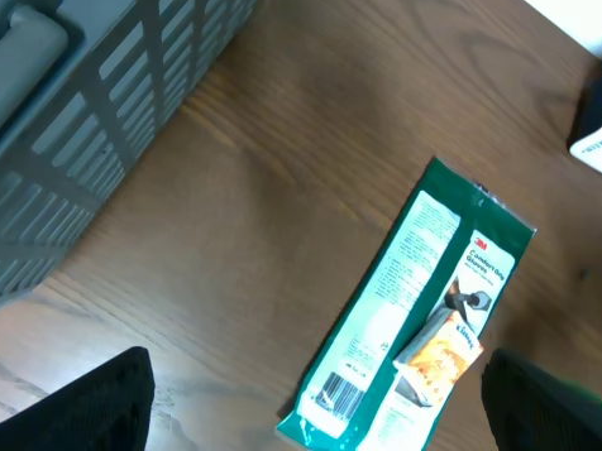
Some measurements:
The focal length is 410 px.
Placing cropped thumbnails of the barcode and the green packet near <457, 241> side by side in their original left-to-right order, which would be at the left end, the green packet near <457, 241> or the barcode?
1) the barcode 2) the green packet
Answer: 1
Ranking the objects by how close they appear to the image's bottom edge, closest first, does the green packet near <457, 241> rank above the barcode?
1) no 2) yes
Answer: 1
In the camera image, is it false that the barcode isn't on the green packet near <457, 241>'s right?
1) yes 2) no
Answer: 2
